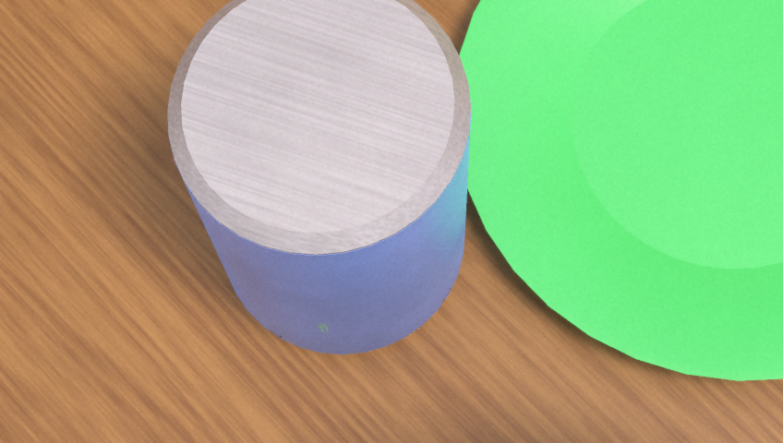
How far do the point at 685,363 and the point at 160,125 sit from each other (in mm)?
180

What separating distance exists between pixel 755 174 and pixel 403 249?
14.6cm

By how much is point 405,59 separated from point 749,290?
0.480 ft

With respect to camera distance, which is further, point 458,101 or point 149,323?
point 149,323

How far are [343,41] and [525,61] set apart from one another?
11.8 cm

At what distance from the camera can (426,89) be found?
368 millimetres

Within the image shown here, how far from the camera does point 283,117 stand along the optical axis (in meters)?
0.37

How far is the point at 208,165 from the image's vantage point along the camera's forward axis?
363mm

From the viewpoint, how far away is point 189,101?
1.208ft

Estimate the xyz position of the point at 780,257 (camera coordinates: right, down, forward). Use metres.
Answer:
(0.118, 0.011, 0.462)

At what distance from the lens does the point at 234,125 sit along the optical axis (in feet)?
1.20

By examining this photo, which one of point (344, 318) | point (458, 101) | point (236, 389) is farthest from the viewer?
point (236, 389)

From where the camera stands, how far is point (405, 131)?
1.195 feet

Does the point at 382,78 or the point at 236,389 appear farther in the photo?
the point at 236,389

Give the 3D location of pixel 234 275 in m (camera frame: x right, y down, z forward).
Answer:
(-0.043, 0.015, 0.419)

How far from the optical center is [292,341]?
0.45 metres

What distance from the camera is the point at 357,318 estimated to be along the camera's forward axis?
0.42 m

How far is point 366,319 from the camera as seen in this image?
0.42 metres

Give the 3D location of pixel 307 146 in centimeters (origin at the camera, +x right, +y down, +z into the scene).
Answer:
(-2.0, -1.8, 36.4)

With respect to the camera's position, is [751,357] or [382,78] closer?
[382,78]

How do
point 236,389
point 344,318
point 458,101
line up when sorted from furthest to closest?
point 236,389
point 344,318
point 458,101

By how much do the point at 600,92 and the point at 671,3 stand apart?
0.04 meters
